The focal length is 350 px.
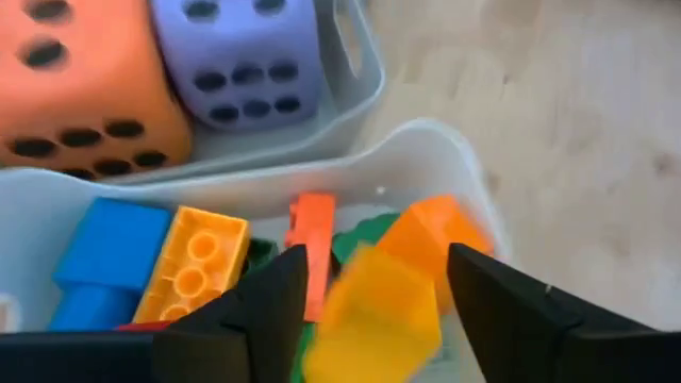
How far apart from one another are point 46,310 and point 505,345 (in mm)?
176

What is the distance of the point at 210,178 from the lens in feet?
0.52

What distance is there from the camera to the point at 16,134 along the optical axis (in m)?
0.14

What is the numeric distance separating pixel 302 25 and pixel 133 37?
78 mm

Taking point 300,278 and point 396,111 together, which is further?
point 396,111

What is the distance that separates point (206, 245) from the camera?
158 millimetres

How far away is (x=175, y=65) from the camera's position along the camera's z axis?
0.552 feet

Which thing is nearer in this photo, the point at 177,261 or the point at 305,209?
the point at 177,261

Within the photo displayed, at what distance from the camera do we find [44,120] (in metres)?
0.14

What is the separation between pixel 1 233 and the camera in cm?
12.9

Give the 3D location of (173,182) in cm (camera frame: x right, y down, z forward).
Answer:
(-7.9, -0.6, 16.0)

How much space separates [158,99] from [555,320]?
6.81 inches

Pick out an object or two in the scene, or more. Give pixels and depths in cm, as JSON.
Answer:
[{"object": "orange brick", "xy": [195, 263], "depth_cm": 15.2}, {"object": "blurred yellow brick", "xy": [375, 319], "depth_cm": 12.5}, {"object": "blue brick", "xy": [112, 255], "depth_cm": 13.9}]

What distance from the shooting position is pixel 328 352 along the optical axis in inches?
5.08

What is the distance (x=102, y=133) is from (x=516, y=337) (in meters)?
0.18

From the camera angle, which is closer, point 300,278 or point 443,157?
point 300,278

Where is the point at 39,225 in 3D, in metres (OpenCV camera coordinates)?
(-0.126, 0.012, 0.141)

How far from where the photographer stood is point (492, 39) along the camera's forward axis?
0.29 metres
